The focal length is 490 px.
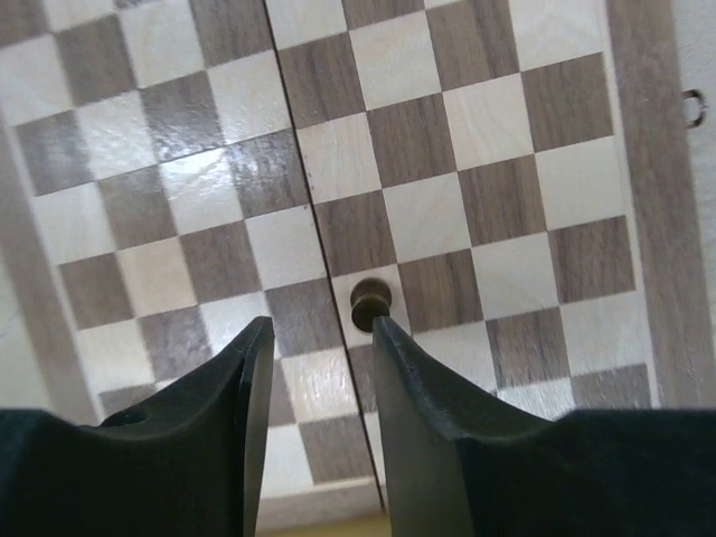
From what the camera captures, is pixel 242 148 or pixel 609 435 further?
pixel 242 148

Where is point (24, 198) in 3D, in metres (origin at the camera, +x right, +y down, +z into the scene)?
(-0.146, -0.031, 0.202)

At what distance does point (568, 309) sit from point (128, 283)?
0.185 m

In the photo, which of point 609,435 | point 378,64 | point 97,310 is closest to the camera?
point 609,435

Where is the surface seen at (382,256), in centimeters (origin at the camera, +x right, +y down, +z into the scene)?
(0.9, -0.5, 19.9)

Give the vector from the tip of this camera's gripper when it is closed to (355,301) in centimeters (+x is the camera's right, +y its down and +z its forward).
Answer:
(1.0, -0.4, 5.1)

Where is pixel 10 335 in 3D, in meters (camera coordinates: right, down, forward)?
(-0.181, 0.035, 0.239)

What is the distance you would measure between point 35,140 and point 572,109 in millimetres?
218

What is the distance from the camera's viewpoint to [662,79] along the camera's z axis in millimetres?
185

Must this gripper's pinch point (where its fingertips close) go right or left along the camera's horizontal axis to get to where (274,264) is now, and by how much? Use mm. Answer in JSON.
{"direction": "left", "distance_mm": 24}

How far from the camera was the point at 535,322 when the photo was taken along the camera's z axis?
0.201 meters

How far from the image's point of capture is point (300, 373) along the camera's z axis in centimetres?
20.8

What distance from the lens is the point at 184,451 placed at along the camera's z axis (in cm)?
5.5

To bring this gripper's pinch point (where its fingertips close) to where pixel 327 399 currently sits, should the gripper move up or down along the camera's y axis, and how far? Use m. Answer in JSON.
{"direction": "down", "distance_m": 0.039}

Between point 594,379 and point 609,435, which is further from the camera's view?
point 594,379

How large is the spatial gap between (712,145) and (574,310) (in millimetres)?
92

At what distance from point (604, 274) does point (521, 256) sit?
3.3cm

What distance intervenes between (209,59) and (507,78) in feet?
0.378

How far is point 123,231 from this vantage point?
7.96 inches

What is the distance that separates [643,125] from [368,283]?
0.119 m

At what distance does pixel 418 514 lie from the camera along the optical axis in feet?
0.246

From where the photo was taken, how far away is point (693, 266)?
19.5 cm

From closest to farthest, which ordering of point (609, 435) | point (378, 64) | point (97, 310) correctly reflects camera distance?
point (609, 435), point (378, 64), point (97, 310)

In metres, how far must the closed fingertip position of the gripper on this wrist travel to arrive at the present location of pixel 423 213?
0.071

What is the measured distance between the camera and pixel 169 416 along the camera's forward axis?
0.233 ft

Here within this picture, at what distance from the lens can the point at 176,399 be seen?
0.266 feet

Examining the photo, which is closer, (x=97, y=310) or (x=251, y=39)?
(x=251, y=39)
